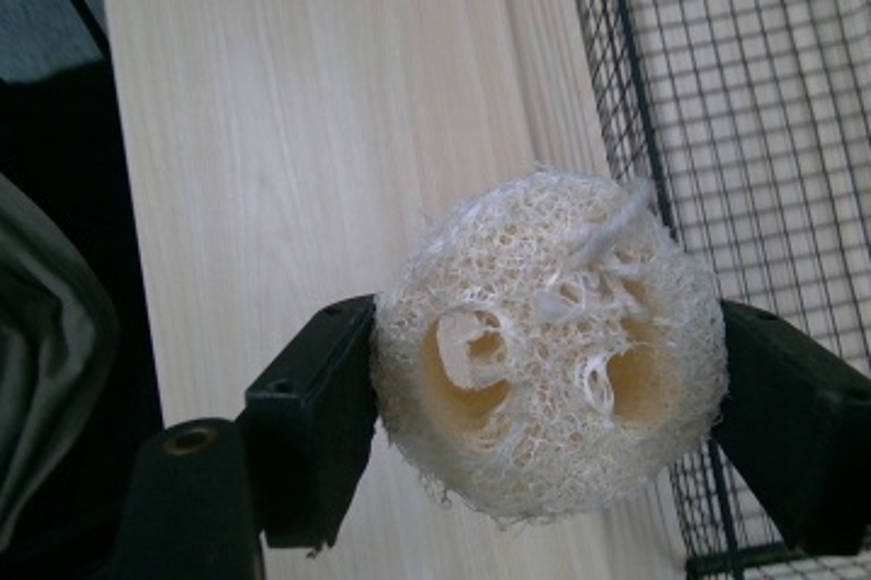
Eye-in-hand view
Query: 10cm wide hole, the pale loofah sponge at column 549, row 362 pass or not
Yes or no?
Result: Yes
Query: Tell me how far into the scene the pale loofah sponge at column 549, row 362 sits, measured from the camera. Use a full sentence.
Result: In camera coordinates, the pale loofah sponge at column 549, row 362 has a depth of 8.2cm.
